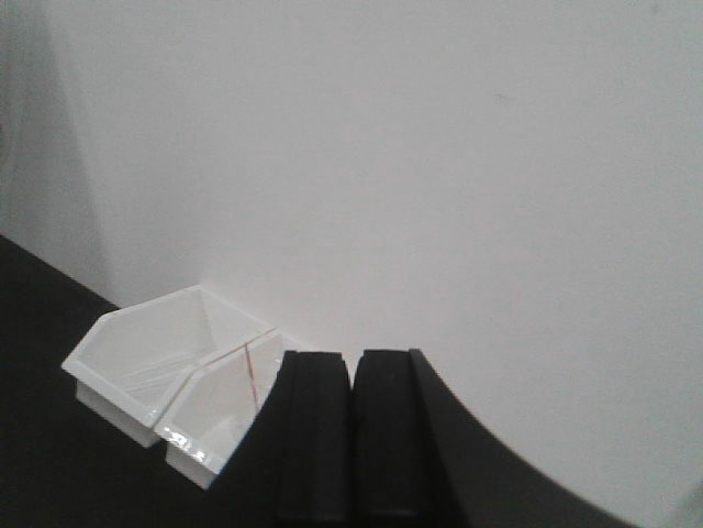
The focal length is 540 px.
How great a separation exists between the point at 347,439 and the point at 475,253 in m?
0.64

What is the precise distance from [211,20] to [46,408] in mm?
574

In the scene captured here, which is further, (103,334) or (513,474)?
(103,334)

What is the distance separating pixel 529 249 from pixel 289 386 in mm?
624

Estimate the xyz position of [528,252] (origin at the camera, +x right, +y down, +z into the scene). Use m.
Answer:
(0.218, 0.006, 0.682)

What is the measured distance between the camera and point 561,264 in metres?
0.67

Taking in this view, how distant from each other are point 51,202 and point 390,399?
1071 millimetres

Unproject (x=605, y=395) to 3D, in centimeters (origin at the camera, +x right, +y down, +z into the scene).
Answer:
(30.7, 18.0, 67.4)

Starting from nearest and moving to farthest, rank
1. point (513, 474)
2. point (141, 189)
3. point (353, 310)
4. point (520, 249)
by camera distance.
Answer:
point (513, 474) → point (520, 249) → point (353, 310) → point (141, 189)

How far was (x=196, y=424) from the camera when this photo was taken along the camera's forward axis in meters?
0.68

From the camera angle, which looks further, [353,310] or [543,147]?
[353,310]

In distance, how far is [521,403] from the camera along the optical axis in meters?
0.72

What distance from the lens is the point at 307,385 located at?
101mm

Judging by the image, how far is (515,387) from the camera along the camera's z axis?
71.8 cm

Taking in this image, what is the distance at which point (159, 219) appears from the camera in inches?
35.69

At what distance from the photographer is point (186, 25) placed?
2.687ft

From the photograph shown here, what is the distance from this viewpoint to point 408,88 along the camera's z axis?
706 millimetres

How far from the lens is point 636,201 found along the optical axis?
62.6cm

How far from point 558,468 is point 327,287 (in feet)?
1.27

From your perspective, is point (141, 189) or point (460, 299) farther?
point (141, 189)

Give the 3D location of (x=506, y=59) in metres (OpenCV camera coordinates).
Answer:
(0.182, -0.223, 0.654)

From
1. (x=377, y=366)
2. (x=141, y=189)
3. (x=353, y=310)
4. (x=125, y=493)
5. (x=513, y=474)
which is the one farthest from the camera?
(x=141, y=189)

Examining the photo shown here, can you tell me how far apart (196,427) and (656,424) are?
552 millimetres
